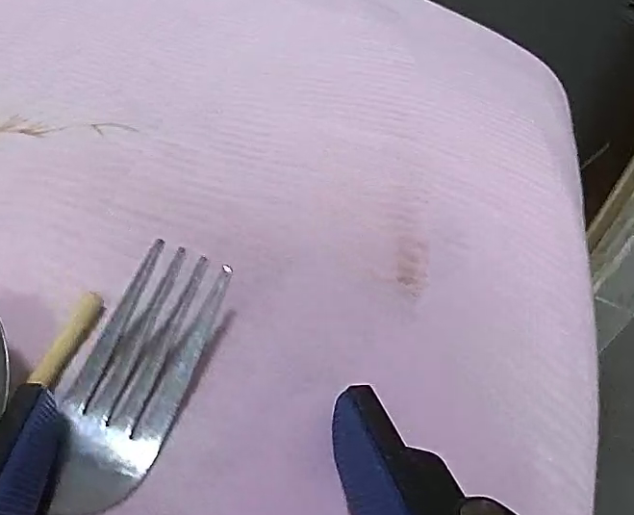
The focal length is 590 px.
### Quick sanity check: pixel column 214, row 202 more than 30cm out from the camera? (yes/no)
No

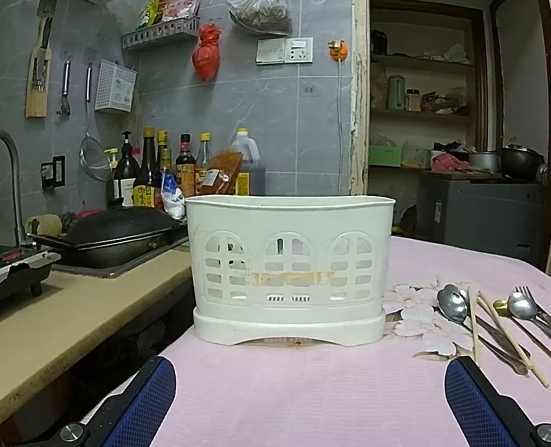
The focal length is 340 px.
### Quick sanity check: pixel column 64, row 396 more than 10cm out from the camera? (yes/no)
Yes

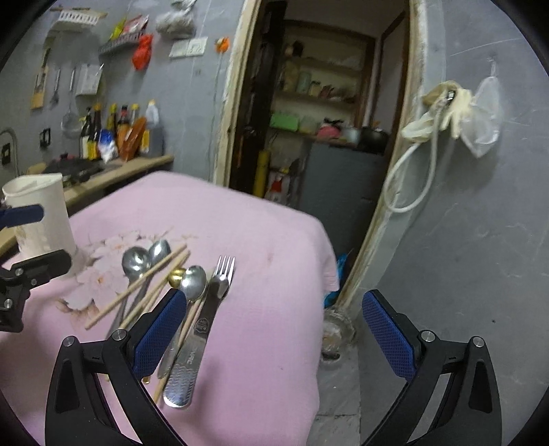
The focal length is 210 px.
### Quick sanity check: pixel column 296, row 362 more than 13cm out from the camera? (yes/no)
Yes

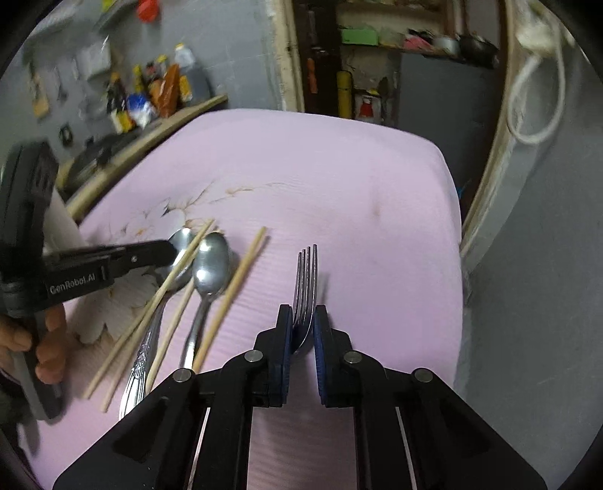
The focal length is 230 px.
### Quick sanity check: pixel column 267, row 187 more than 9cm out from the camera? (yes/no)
Yes

